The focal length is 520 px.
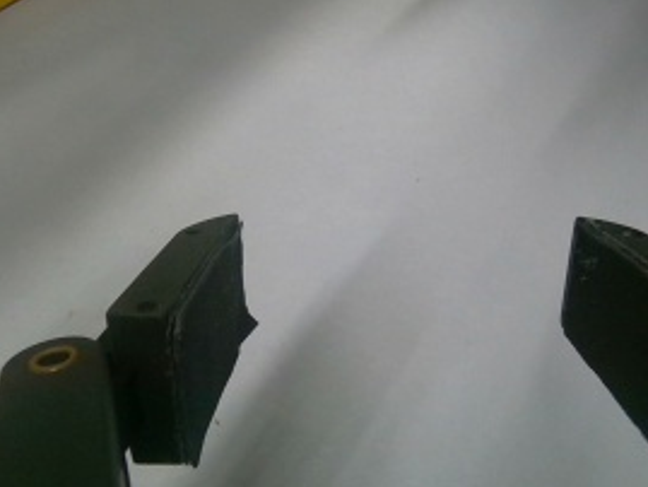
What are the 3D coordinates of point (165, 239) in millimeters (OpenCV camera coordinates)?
(-45, -1, 153)

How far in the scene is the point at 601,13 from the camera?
0.232m

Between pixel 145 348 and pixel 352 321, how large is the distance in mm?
83

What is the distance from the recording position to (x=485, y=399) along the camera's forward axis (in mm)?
141

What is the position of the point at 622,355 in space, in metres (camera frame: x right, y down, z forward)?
(0.044, 0.017, 0.075)

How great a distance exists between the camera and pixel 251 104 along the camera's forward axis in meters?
0.182

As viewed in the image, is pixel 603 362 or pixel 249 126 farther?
pixel 249 126

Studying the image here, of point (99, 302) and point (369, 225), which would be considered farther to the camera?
point (369, 225)

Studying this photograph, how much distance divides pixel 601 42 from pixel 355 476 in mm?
207

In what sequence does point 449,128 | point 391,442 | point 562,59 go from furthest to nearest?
point 562,59 > point 449,128 > point 391,442

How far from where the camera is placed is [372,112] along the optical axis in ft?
0.612

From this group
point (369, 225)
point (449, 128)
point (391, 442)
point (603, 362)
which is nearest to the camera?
point (603, 362)

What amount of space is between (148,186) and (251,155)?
0.033 meters

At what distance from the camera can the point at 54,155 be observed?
16.2cm

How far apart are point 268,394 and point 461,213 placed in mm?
84

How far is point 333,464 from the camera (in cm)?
12.8

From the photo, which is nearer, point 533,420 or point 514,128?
point 533,420

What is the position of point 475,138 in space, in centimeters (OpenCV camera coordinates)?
(5.5, -3.8, 18.6)

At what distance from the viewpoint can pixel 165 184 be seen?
16.2cm

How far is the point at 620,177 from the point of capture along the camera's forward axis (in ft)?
0.611

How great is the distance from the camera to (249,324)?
141mm

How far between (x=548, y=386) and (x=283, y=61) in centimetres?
14.2

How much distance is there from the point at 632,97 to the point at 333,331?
0.162 m
